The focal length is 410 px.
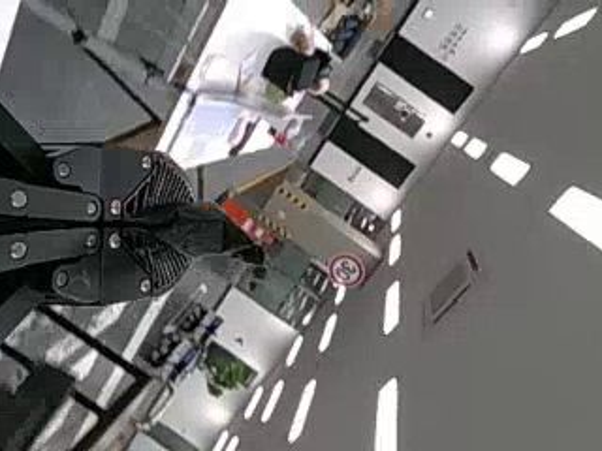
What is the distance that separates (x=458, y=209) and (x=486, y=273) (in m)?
2.03

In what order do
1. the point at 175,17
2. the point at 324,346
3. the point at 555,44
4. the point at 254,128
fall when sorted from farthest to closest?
the point at 324,346, the point at 555,44, the point at 175,17, the point at 254,128

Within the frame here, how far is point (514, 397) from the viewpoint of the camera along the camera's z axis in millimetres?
2378

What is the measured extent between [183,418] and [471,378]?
28.136 ft

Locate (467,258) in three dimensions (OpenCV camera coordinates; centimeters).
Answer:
(175.0, 34.6, 417.9)

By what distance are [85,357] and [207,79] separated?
4019 mm

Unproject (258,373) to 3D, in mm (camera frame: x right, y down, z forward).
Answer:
(-1036, 3674, 10193)

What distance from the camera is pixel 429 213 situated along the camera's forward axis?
22.367 ft

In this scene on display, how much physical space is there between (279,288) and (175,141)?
9418 millimetres

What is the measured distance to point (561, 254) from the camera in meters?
2.81

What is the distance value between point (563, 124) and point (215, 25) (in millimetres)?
4392

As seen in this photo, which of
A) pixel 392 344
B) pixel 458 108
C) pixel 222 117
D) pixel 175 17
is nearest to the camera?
pixel 222 117

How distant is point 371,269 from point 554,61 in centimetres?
454.7

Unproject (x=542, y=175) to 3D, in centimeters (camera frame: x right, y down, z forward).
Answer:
(237.4, -49.1, 384.5)

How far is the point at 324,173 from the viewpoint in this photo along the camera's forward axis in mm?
9461

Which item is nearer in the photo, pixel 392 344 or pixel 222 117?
pixel 222 117

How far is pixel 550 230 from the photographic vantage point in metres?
3.13

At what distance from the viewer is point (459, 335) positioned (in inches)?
134.89

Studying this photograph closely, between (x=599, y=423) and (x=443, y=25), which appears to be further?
(x=443, y=25)

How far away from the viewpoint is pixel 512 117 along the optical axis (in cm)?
590.2

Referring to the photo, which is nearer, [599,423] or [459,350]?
[599,423]

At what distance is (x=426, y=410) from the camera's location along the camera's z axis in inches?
125.30

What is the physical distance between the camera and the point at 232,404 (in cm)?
984.2
